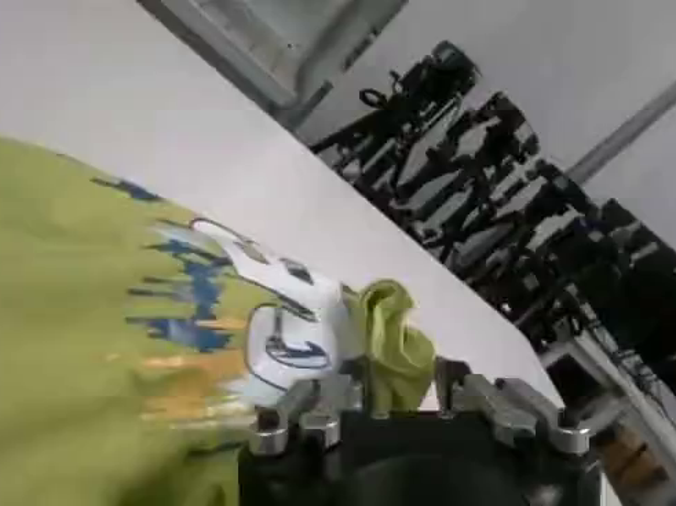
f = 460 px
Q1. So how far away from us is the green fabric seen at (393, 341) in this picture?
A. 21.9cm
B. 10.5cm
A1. A

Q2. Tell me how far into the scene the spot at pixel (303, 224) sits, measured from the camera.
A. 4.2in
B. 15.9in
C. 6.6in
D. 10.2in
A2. B

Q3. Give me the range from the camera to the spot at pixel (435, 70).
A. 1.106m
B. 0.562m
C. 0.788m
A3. A

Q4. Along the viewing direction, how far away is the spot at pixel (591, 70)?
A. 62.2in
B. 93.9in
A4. A

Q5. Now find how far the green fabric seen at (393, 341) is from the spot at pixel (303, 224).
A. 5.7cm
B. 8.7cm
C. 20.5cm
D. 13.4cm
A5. C

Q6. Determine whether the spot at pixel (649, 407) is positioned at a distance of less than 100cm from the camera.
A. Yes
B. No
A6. B

